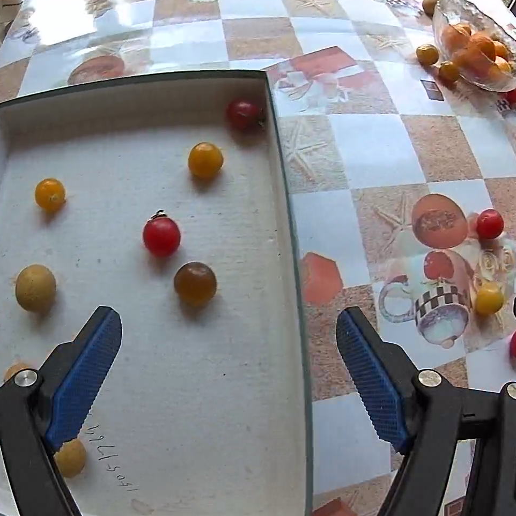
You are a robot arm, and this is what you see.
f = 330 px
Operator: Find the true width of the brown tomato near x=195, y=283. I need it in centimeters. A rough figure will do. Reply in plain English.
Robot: A gripper closing on the brown tomato near x=195, y=283 needs an opening of about 2 centimeters.
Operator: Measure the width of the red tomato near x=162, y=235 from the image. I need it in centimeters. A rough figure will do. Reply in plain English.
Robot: The physical width of the red tomato near x=162, y=235 comes out to 2 centimeters.
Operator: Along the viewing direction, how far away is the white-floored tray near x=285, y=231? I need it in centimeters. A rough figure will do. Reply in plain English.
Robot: The distance between the camera and the white-floored tray near x=285, y=231 comes out to 18 centimeters.
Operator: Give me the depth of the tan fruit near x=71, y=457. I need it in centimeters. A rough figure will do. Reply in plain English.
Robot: Seen from the camera, the tan fruit near x=71, y=457 lies at a depth of 13 centimeters.
